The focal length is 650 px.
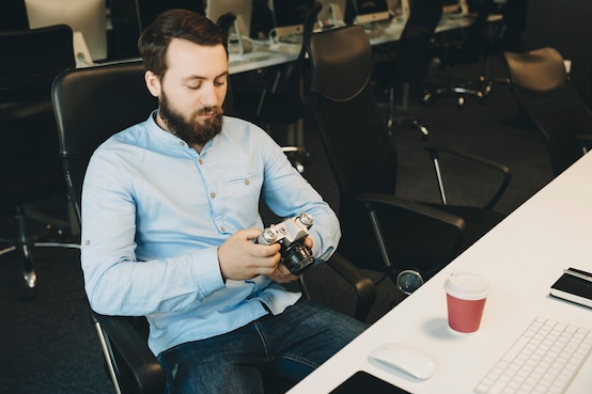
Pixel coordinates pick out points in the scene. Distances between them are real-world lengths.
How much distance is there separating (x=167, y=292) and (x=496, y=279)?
2.28 feet

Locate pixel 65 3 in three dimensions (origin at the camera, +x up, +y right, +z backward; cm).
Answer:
(107, -128, -358)

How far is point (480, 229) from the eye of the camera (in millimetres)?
2162

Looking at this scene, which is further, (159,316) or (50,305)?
(50,305)

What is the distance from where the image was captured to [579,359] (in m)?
1.09

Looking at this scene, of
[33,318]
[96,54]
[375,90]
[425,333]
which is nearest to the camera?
[425,333]

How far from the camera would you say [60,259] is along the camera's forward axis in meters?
3.14

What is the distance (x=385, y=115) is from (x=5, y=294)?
11.6 ft

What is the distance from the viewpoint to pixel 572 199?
182cm

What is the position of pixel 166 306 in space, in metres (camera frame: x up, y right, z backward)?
(-0.23, -0.27, -1.36)

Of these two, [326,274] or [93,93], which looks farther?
[326,274]

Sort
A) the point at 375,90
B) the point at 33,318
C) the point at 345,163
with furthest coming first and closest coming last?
the point at 375,90
the point at 33,318
the point at 345,163

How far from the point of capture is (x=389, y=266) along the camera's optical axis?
1.92 meters

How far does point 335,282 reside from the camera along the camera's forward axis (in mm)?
2864

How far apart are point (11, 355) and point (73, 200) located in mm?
1109

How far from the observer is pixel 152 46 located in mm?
1512

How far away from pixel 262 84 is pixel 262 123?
1.18 m

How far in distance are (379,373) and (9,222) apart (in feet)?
9.91

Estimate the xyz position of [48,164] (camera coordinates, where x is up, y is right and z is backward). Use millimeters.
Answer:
(135, -1044, -2727)

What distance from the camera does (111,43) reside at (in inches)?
229

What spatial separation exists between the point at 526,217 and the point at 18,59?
193 cm

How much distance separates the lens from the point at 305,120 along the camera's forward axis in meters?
5.57
